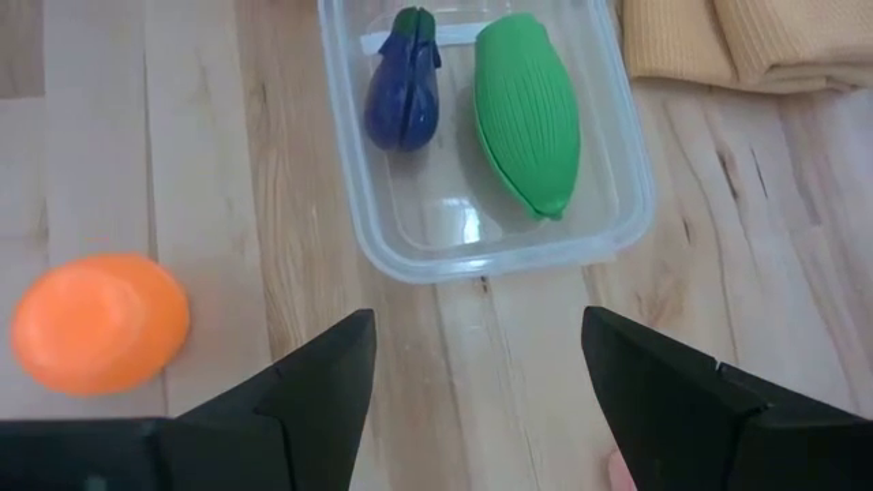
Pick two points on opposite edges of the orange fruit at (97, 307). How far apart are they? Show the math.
Physical size ≈ 4.9 cm
Edges: (91, 255), (108, 392)
Apparent size = sqrt((108 - 91)^2 + (392 - 255)^2) = 138 px
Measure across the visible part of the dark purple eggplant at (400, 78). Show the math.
Physical size ≈ 2.8 cm
Edges: (373, 77), (436, 81)
Apparent size = sqrt((436 - 373)^2 + (81 - 77)^2) = 63 px
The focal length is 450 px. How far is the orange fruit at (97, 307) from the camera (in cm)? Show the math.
Distance from the camera = focal length * physical size / apparent size = 450 * 4.9 / 138 = 16.0 cm
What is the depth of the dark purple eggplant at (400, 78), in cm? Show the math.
Distance from the camera = focal length * physical size / apparent size = 450 * 2.8 / 63 = 20.0 cm
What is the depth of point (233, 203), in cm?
20.7
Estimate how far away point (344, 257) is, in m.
0.209
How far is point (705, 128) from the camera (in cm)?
25.4
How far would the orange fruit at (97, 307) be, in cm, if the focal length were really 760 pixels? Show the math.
Distance from the camera = focal length * physical size / apparent size = 760 * 4.9 / 138 = 27.0 cm
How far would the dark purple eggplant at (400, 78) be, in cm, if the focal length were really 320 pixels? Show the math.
Distance from the camera = focal length * physical size / apparent size = 320 * 2.8 / 63 = 14.2 cm
